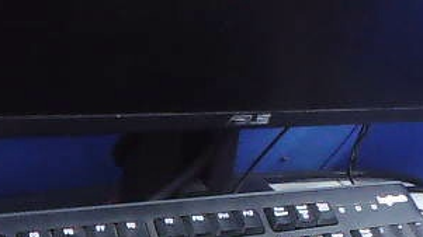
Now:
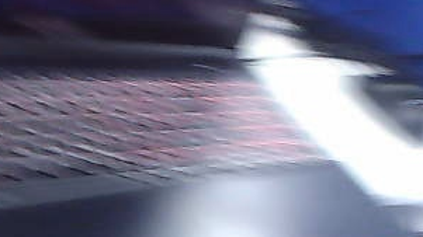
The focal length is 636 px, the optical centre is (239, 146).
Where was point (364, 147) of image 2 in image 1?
out of view
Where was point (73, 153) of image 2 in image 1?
out of view
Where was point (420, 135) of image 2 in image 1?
out of view
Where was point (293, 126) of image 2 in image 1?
out of view
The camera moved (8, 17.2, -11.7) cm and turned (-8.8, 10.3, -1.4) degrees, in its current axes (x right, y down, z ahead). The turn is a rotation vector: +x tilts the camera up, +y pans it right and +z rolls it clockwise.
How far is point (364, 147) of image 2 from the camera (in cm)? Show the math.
In image 1: out of view, so can't triangulate
Depth ≈ 53.0 cm
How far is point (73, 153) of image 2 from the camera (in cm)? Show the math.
In image 1: out of view, so can't triangulate
Depth ≈ 36.5 cm
